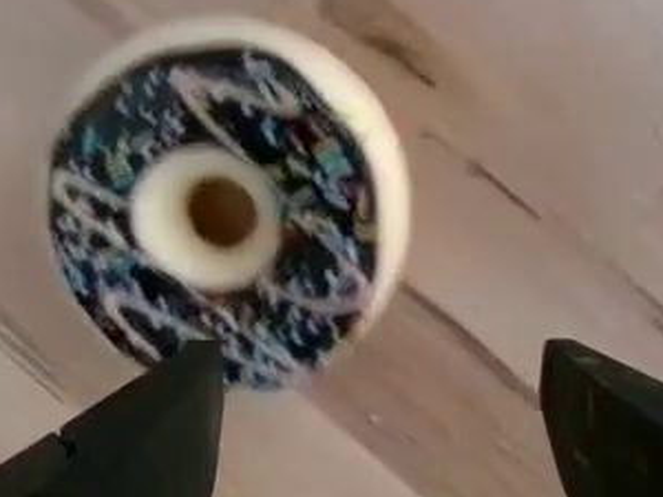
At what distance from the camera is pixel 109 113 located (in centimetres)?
14.1

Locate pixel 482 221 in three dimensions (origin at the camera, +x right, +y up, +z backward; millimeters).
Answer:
(35, 6, -167)

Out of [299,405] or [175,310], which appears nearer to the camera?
[175,310]

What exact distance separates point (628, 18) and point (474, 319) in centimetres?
7.5

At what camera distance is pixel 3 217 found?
0.184 m

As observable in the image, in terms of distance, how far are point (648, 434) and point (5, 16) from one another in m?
0.161

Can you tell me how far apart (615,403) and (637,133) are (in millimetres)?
91

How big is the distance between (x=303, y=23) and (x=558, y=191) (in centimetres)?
6.8

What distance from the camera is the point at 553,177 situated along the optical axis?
16.2 centimetres

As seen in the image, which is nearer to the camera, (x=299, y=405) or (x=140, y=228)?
(x=140, y=228)

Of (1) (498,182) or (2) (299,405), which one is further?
(2) (299,405)

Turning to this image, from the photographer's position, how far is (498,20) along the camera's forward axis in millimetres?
153

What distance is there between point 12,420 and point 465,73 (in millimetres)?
155

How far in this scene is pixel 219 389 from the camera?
0.103 meters

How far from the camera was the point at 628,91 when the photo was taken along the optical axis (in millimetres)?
154

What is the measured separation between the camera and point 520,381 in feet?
0.584

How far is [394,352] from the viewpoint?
18.0 cm

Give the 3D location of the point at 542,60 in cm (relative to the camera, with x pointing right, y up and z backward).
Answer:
(4.5, 4.0, -15.5)

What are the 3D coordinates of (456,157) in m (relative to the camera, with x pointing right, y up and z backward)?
(0.028, 0.020, -0.164)

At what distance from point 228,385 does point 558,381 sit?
0.080m

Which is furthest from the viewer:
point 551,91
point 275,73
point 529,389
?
point 529,389

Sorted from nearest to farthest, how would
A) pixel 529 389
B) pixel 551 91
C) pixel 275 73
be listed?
pixel 275 73
pixel 551 91
pixel 529 389

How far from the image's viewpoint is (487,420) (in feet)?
0.599
